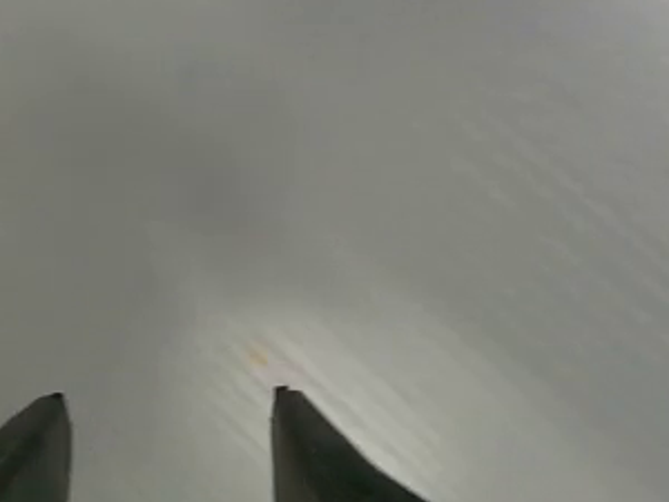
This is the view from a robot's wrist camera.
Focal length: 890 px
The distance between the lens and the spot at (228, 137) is 193 millimetres.
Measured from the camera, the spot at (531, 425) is 203 millimetres away.
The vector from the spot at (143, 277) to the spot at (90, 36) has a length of 55 millimetres.
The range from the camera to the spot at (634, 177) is 190 millimetres.
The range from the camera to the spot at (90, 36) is 189 millimetres.
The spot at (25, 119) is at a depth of 194 millimetres.
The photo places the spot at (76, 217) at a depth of 199 millimetres.
